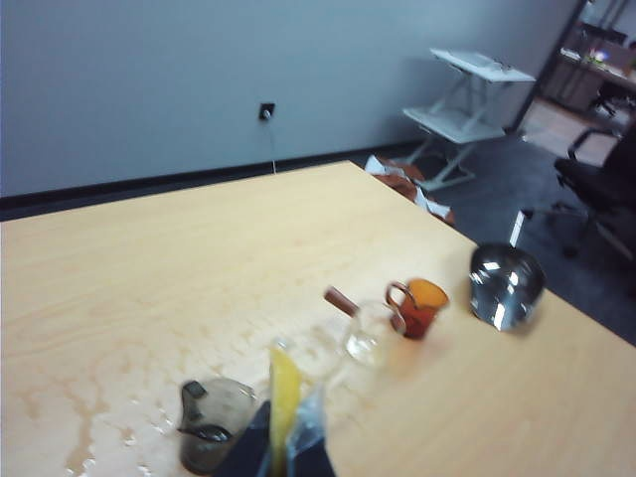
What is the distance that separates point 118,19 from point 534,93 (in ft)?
14.13

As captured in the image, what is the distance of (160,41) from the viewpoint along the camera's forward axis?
168.8 centimetres

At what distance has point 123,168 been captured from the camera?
6.229 feet

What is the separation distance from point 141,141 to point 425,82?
204.3cm

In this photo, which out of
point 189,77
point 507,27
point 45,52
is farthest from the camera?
point 507,27

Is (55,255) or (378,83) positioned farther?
(378,83)

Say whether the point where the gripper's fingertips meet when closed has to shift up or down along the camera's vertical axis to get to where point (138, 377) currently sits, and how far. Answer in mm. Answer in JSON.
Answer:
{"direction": "down", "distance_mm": 96}

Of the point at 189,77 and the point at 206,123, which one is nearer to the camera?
the point at 189,77

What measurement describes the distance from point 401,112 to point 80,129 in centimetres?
211.4

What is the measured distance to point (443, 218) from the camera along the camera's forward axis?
2.73m

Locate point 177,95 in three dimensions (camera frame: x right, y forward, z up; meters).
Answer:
(-0.617, 1.876, 0.596)

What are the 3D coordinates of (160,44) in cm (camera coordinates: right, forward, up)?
(-62.1, 169.6, 73.1)

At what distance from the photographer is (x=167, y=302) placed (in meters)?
0.53

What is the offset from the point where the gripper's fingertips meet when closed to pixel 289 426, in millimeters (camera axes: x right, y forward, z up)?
(2, -4, 0)

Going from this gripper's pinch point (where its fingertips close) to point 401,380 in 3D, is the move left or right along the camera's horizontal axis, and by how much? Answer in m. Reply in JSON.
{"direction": "right", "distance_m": 0.098}

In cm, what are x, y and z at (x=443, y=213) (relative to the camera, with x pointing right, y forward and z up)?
(71.7, 276.2, 16.3)

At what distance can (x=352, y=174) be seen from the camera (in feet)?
3.20

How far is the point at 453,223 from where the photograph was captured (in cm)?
270.1

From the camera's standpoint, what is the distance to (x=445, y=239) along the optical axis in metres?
0.85

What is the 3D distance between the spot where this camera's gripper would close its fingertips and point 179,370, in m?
0.40

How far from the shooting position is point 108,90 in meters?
1.66

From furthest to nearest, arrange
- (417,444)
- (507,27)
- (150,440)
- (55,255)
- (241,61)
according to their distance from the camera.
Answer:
(507,27) → (241,61) → (55,255) → (417,444) → (150,440)

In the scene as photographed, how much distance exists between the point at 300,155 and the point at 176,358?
2302 mm

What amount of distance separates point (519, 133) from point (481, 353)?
4.84 metres

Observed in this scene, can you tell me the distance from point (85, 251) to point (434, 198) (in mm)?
2585

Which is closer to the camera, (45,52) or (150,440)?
(150,440)

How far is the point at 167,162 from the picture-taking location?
2.04 meters
